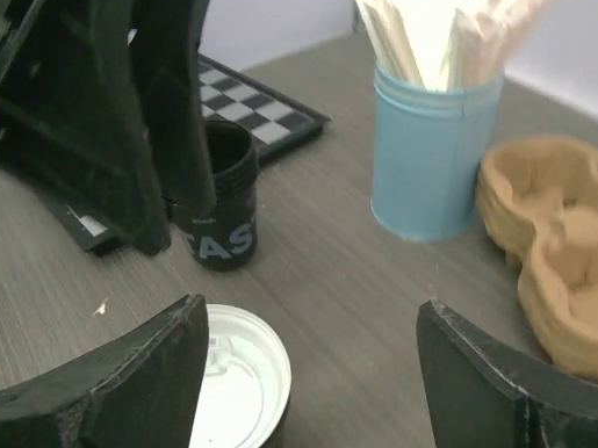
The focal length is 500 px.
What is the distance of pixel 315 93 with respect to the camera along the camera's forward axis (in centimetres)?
70.9

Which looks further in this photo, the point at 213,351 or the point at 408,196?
the point at 408,196

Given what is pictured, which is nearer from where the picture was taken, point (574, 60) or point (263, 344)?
point (263, 344)

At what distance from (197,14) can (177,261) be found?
28.8 centimetres

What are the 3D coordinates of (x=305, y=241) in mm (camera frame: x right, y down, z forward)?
(7, 18, 490)

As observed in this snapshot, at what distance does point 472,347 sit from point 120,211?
0.153 metres

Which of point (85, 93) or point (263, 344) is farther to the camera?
point (263, 344)

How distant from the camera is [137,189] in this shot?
0.658 feet

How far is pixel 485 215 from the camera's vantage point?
1.398 feet

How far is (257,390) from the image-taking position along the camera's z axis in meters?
0.259

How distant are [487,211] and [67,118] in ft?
1.110

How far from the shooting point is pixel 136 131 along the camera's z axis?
193 millimetres

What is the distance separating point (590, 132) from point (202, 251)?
1.573 ft

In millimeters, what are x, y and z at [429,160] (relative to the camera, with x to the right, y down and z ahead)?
(110, -53, 423)

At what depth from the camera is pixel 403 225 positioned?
18.87 inches

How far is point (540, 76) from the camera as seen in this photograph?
70.0cm

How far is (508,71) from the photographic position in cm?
74.2

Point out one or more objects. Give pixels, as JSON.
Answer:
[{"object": "lidless dark cup", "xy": [222, 203]}]
